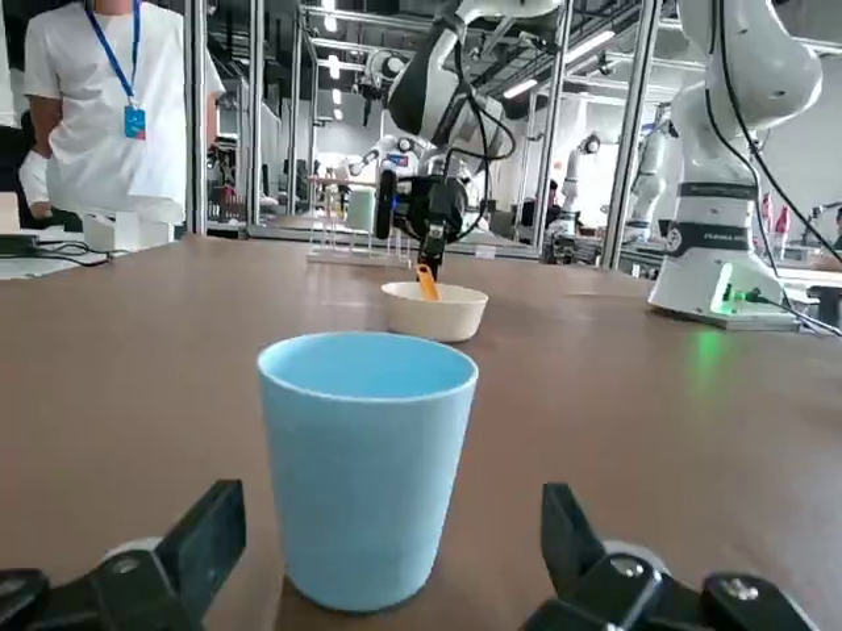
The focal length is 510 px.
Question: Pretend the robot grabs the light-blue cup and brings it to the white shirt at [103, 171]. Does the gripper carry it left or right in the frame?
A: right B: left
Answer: B

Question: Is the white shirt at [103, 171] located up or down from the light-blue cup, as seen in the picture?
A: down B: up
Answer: B

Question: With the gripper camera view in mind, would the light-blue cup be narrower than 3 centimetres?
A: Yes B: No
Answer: B

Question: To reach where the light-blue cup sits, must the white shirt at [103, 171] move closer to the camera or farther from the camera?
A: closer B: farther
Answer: A

